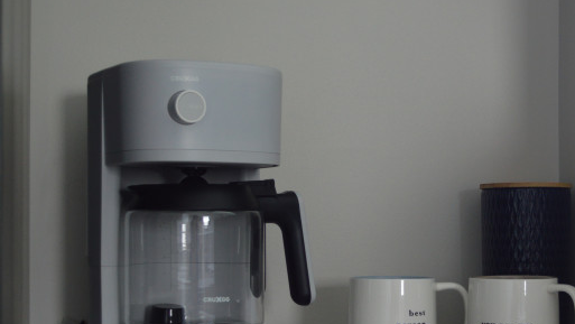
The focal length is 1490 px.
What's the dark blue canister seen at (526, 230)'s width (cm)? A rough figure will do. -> 10 cm.
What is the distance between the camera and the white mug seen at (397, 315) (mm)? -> 1580 mm.
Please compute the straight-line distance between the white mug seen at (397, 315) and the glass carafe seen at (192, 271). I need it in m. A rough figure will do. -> 0.22 m.
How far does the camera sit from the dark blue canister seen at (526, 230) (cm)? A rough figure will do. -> 170 cm.
